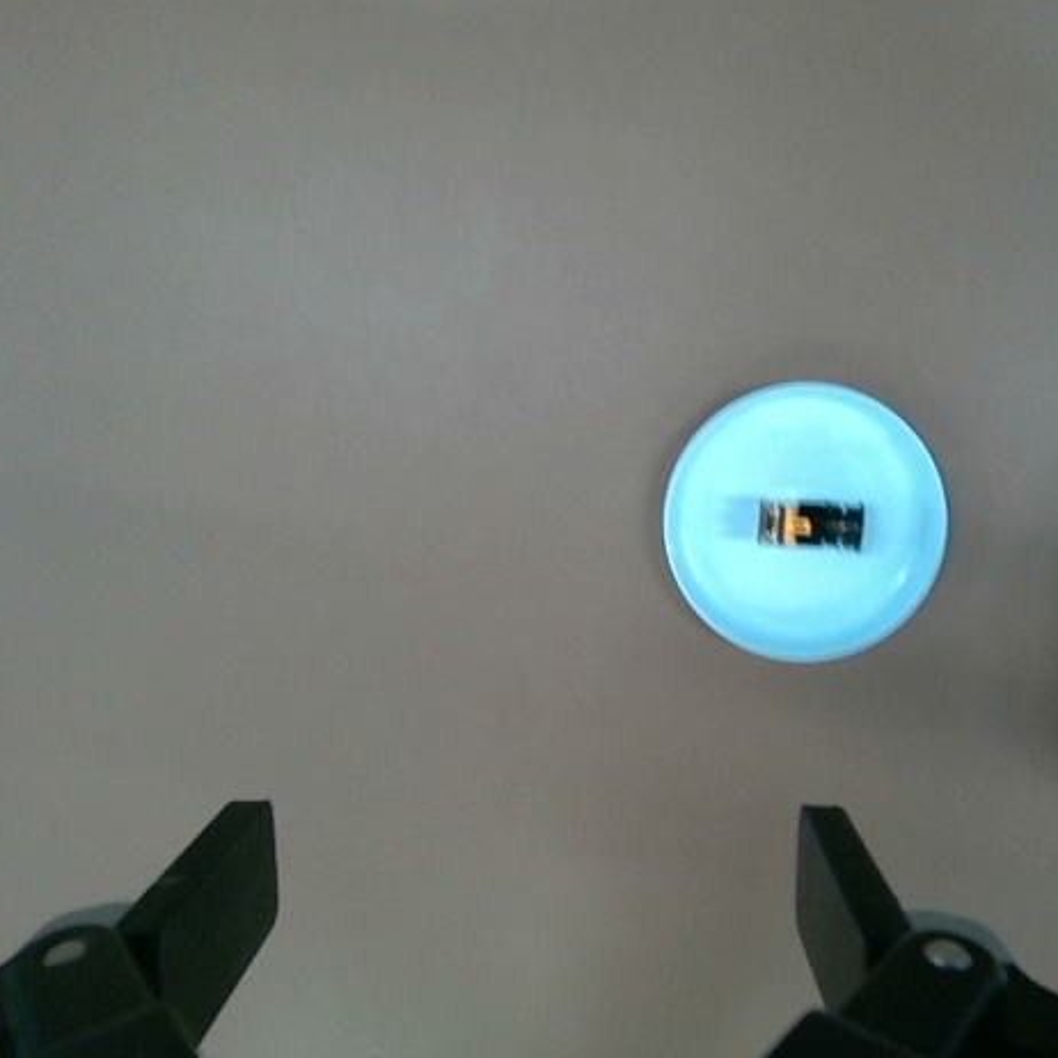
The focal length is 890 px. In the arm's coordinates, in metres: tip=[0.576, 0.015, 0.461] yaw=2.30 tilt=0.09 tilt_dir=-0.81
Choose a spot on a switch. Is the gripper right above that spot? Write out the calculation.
Switch: pixel (809, 523)
Going straight down, the gripper lands at: (642, 545)
Gap right in the image ~ 0.110 m
Gap up in the image ~ 0.018 m
Image right, in the arm's axes = (cos(yaw), sin(yaw)) = (cos(2.30), sin(2.30)) = (-0.666, 0.746)
Image up, in the arm's axes = (-sin(yaw), cos(yaw)) = (-0.746, -0.666)
Move = gap right * image right + gap up * image up = 0.110 * (-0.666, 0.746) + 0.018 * (-0.746, -0.666) = (-0.087, 0.070) m
Target = tip + move = (0.576, 0.015) + (-0.087, 0.070) = (0.489, 0.085) m
Distance to move = sqrt((-0.087)**2 + 0.070**2) = 0.112 m
Lined up (within 0.02 m)? 0.112 >= 0.02, so no
